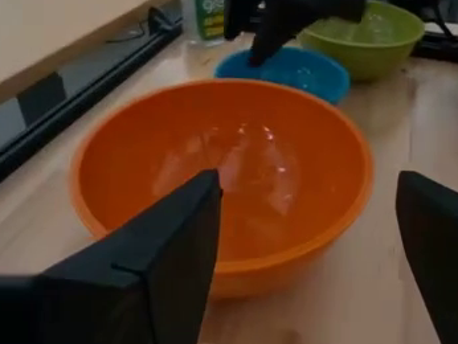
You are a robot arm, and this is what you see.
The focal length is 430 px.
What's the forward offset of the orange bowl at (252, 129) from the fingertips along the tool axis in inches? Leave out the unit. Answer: 11.9
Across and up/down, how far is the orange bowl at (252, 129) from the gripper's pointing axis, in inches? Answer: 1.5 left and 3.9 down
